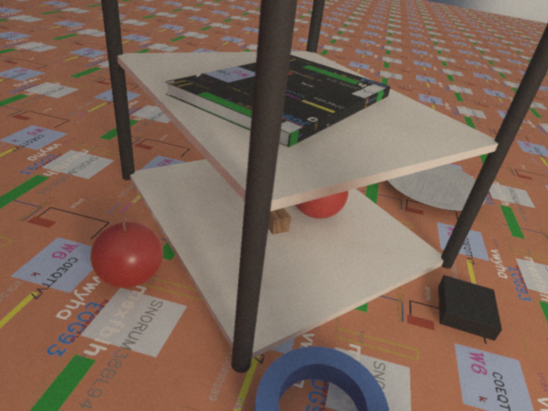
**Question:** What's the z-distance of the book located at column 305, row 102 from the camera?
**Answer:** about 0.419 m

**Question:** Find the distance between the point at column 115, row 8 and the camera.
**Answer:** about 0.490 m

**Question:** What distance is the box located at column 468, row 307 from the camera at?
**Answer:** about 0.441 m

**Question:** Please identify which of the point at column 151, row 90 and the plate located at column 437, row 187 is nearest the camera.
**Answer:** the point at column 151, row 90

